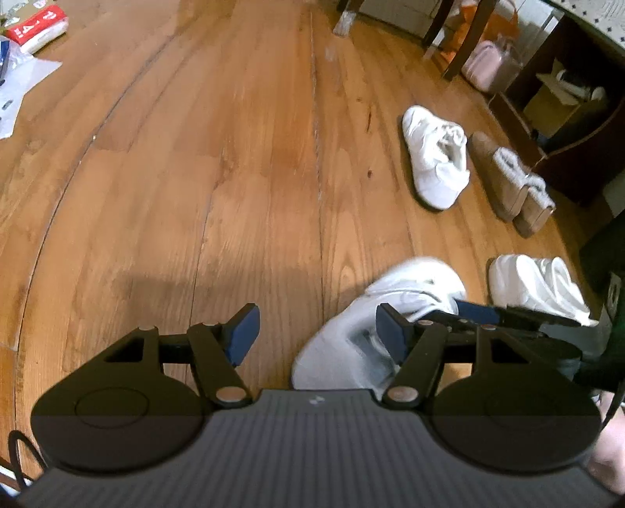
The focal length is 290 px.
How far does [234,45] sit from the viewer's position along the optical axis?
20.52 inches

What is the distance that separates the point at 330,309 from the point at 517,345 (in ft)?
0.816

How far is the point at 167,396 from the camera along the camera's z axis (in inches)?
2.22

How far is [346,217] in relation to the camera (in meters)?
0.380

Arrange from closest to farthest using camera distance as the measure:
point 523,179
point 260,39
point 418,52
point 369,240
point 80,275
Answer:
point 80,275, point 369,240, point 523,179, point 260,39, point 418,52

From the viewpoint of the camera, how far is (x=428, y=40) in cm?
98.4

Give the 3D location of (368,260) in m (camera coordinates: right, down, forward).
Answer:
(0.064, 0.018, 0.360)

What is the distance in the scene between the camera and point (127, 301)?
0.242m

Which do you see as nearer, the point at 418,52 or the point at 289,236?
the point at 289,236

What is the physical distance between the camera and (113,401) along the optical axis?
5.0cm

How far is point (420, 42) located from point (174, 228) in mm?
1306

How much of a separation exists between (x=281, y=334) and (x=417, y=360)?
22.5 centimetres

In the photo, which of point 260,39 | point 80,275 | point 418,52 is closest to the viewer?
point 80,275

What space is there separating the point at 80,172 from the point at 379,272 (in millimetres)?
415

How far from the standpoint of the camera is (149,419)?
0.048m

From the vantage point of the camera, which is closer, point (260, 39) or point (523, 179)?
point (523, 179)

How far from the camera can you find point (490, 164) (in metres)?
0.534

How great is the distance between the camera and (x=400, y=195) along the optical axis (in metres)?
0.439

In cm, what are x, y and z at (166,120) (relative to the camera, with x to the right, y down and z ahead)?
(-22.2, -18.4, 36.1)

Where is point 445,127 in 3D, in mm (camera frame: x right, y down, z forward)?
(221, -201, 438)

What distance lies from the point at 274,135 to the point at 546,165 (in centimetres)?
83.6

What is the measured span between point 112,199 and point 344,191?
306 millimetres

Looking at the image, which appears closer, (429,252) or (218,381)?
(218,381)
